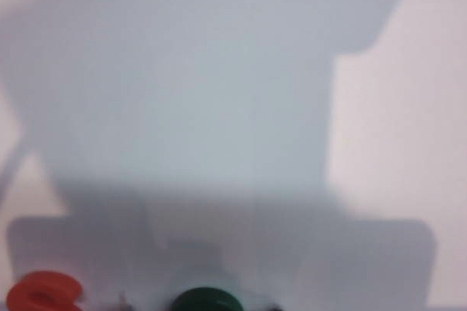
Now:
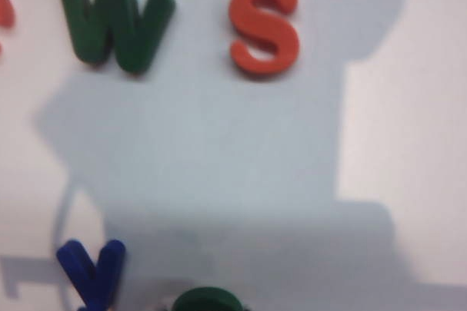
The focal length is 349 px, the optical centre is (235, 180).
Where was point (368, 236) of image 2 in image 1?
out of view
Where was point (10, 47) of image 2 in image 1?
out of view
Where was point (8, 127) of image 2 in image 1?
out of view
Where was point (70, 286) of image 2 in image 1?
out of view
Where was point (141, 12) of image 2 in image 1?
out of view
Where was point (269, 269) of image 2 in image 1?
out of view
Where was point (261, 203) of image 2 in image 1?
out of view
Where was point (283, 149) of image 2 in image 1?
out of view
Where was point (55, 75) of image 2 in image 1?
out of view
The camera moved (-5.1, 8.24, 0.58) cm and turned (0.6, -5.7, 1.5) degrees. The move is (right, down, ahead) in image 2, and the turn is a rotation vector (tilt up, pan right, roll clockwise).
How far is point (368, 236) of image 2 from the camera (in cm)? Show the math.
Same point in image 1: out of view, so can't triangulate
Depth ≈ 11.5 cm
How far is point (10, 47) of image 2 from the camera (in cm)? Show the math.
Same point in image 1: out of view, so can't triangulate
Depth ≈ 10.9 cm
